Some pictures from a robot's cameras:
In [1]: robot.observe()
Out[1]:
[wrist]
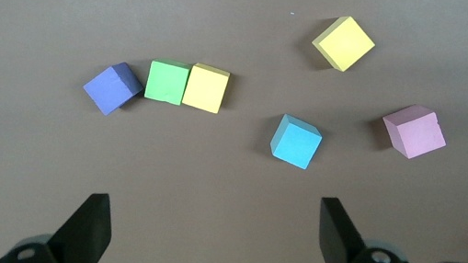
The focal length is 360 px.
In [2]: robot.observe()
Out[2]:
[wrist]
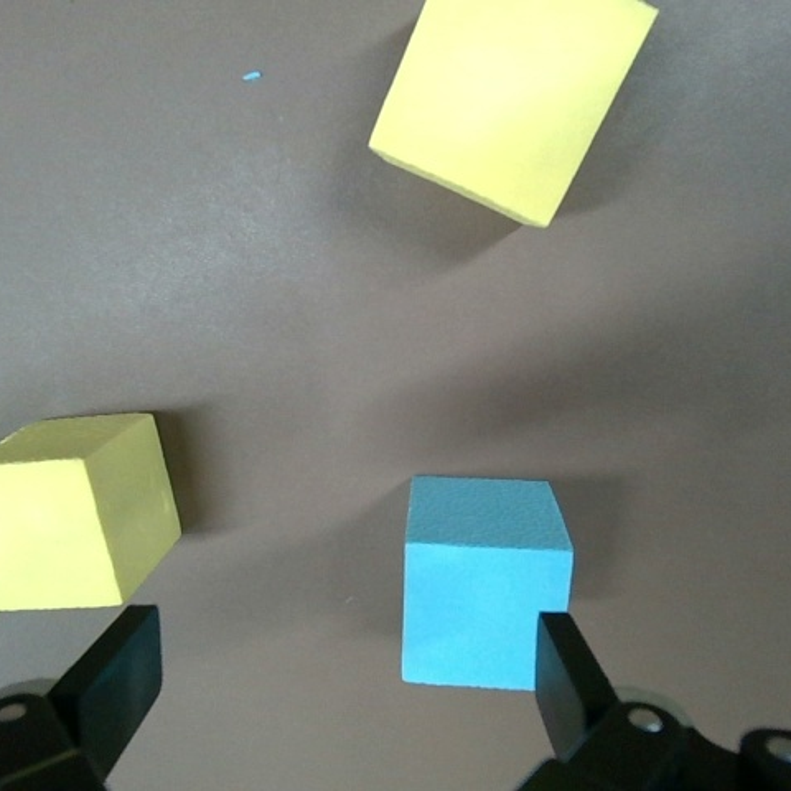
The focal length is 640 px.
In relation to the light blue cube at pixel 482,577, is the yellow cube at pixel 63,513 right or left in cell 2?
left
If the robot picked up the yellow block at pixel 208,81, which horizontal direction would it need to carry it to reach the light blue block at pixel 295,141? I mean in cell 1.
right
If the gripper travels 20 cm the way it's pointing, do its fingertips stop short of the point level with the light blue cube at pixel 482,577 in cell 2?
nope
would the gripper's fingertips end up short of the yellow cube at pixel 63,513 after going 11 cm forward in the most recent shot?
nope
